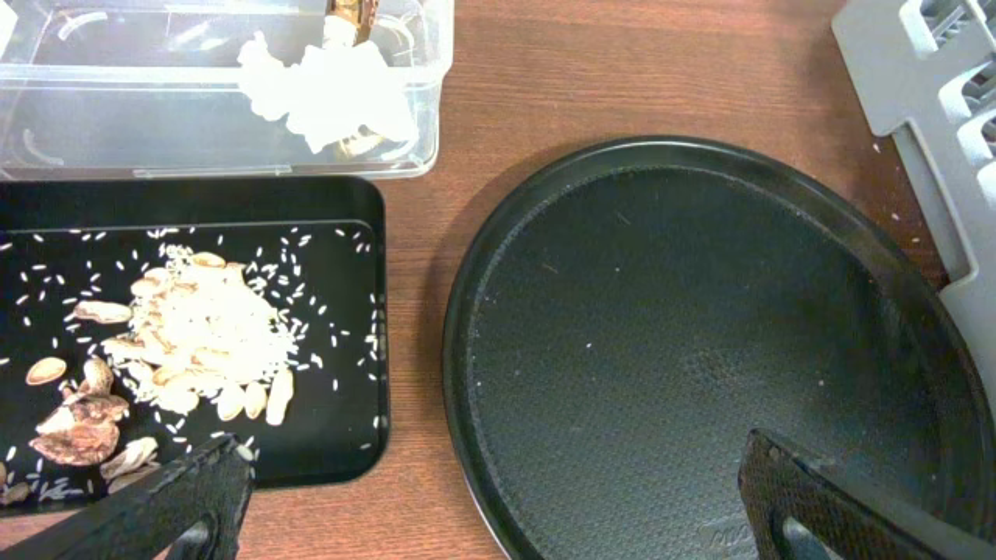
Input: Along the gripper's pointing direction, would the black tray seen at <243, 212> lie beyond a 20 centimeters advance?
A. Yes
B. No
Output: A
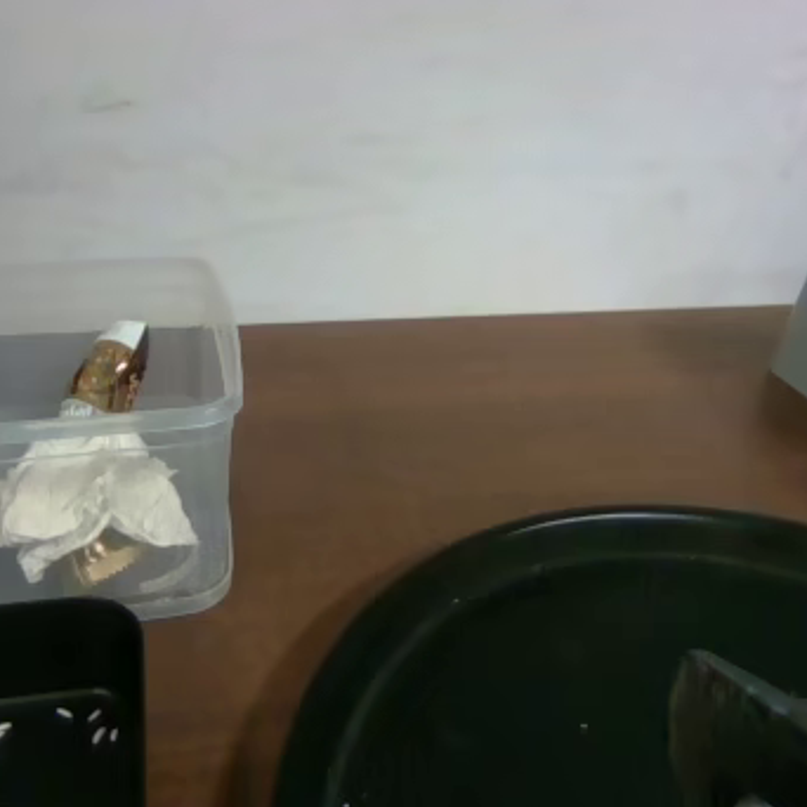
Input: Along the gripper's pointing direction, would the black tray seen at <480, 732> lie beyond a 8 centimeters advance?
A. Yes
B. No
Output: A
